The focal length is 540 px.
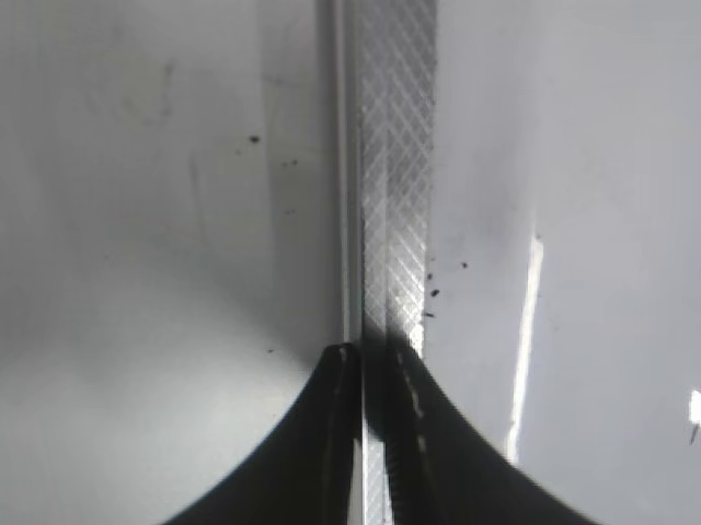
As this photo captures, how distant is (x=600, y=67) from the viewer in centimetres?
11.7

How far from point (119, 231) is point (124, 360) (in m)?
0.029

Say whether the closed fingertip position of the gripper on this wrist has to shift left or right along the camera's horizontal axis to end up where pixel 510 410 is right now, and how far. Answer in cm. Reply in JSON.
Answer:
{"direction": "right", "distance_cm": 4.0}

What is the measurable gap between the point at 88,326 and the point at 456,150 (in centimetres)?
8.5

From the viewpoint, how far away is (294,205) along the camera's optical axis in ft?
0.370

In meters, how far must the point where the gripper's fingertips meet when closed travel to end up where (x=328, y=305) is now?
0.023

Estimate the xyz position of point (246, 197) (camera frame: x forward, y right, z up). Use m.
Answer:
(0.109, -0.021, 0.010)

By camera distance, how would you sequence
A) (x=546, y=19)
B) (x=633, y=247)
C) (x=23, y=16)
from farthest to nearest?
(x=633, y=247) → (x=546, y=19) → (x=23, y=16)

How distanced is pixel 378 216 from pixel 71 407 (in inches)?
3.01

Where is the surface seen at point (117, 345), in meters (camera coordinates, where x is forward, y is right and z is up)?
(0.114, -0.049, -0.021)

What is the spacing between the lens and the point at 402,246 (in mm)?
112

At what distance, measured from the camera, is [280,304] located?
0.392ft

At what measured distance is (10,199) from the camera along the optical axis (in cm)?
9.7

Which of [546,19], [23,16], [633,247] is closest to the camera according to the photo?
[23,16]

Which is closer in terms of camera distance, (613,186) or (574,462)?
(613,186)

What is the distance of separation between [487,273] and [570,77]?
0.047m

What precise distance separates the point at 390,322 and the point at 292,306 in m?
0.022

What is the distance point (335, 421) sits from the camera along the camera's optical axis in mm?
86

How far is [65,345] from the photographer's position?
0.111 metres

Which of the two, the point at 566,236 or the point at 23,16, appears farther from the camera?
the point at 566,236

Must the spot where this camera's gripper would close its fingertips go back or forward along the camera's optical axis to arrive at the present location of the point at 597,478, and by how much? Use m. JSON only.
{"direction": "forward", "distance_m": 0.040}

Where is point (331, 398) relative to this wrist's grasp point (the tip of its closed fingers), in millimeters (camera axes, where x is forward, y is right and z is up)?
(-27, -6, 9)

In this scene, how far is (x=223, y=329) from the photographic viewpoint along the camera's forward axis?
0.118 m

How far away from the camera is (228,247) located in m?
0.113

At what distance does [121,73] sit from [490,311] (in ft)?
0.310

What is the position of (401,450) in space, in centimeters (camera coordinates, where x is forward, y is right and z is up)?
(8.5, 0.8, -3.2)
